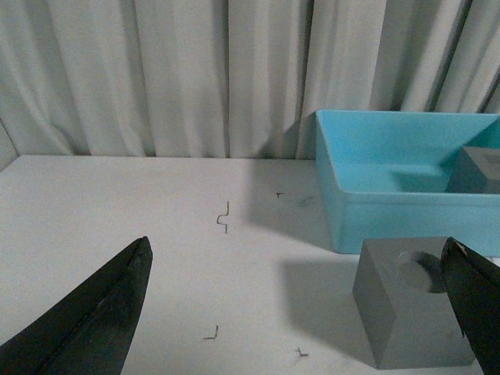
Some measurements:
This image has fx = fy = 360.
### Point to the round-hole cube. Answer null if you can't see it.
(400, 313)

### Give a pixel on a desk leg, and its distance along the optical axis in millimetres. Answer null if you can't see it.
null

